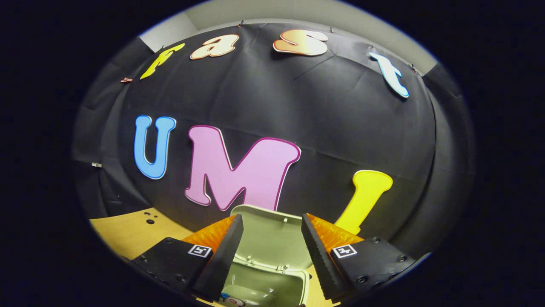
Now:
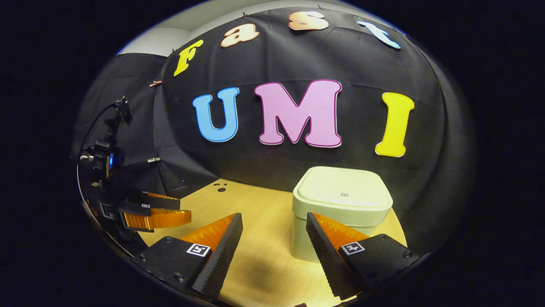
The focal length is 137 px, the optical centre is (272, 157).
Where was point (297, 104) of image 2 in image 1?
[232, 166]
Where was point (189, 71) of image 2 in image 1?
[151, 78]
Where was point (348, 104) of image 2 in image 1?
[301, 181]
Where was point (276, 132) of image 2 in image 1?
[203, 193]
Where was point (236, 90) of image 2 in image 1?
[173, 123]
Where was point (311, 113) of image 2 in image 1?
[247, 184]
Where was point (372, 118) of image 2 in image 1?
[329, 203]
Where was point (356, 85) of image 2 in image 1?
[322, 155]
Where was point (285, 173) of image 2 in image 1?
hidden
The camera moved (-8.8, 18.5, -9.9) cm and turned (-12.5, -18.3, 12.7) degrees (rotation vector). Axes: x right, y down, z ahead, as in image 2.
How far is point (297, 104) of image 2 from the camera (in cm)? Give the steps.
In image 1: (232, 166)
Lens distortion: too large to triangulate
Depth by eye ≈ 47.9 cm
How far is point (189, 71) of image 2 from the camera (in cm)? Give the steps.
In image 1: (151, 78)
Lens distortion: too large to triangulate
Depth by eye ≈ 54.6 cm
